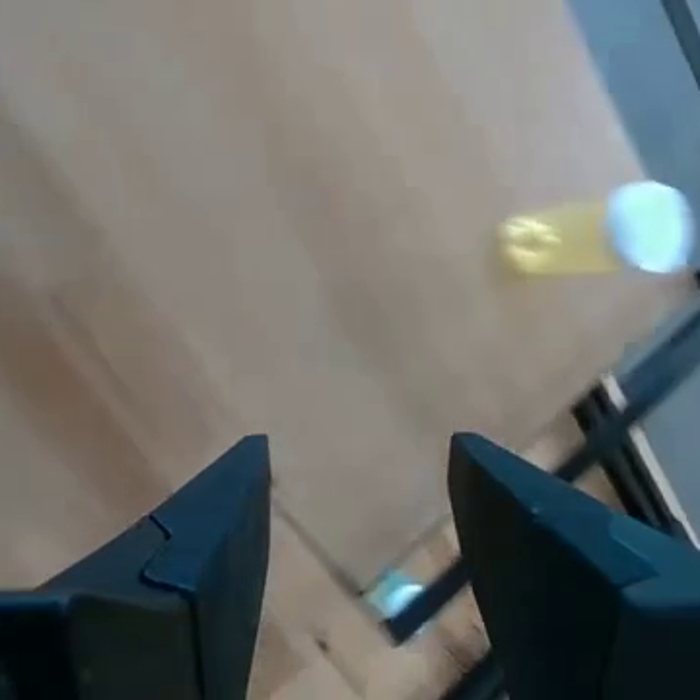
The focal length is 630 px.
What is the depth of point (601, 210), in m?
0.20
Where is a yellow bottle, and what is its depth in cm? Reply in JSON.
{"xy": [629, 230], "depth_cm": 18.4}
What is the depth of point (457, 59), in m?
0.23
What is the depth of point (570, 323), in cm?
25.3
